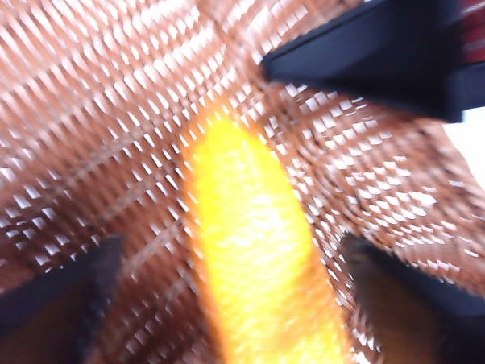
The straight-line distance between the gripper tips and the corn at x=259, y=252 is 1.4 inches.
